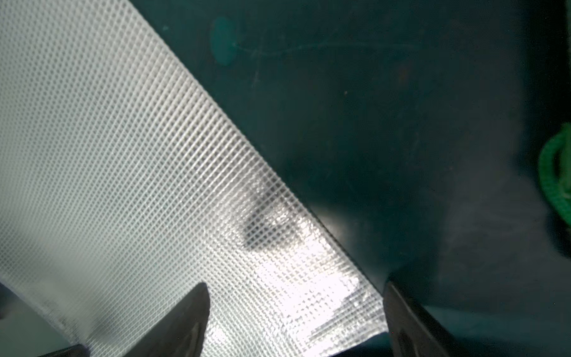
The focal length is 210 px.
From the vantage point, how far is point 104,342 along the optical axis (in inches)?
6.70

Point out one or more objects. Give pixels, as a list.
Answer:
- mesh [98,153]

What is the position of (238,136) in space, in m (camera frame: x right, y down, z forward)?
(-0.019, -0.016, 0.087)

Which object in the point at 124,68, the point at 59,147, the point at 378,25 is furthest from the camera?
the point at 59,147

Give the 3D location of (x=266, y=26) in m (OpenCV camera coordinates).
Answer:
(-0.006, -0.048, 0.072)

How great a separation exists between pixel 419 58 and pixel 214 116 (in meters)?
0.074

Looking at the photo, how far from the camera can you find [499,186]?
7.0 cm

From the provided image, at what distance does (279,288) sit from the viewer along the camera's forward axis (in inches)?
4.32

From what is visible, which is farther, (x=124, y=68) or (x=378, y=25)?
(x=124, y=68)

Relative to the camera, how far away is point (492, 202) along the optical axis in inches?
2.85

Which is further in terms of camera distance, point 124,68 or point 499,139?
point 124,68

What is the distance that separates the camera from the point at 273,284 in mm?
110

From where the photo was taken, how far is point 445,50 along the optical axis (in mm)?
63

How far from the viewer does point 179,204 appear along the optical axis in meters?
0.105

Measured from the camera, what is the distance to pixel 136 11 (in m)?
0.079

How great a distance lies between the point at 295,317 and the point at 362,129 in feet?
0.313

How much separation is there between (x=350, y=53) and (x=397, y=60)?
0.58 inches

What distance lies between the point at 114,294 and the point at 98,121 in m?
0.108
